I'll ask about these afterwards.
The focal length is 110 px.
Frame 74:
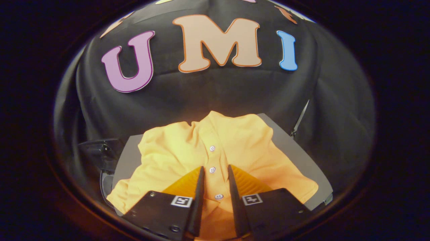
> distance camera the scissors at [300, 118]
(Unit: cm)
73.4
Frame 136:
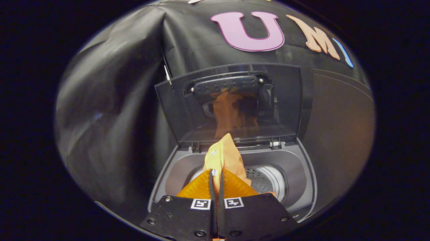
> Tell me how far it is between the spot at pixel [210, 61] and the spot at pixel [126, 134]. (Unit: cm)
45.4
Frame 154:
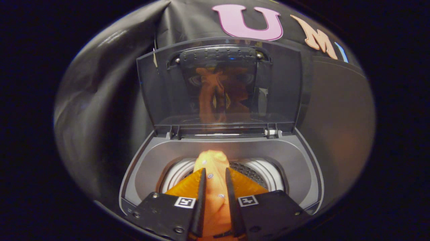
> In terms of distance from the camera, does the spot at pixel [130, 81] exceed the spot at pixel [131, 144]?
no
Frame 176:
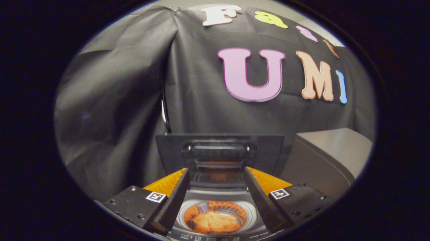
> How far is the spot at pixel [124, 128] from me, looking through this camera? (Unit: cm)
27.3
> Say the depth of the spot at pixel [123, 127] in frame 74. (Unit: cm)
44.1
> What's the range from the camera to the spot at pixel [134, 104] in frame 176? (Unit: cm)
29.2
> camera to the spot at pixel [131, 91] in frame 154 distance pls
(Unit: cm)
27.6
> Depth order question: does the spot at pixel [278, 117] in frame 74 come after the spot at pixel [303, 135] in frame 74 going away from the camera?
no
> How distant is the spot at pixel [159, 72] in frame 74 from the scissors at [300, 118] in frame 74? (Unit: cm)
102.7
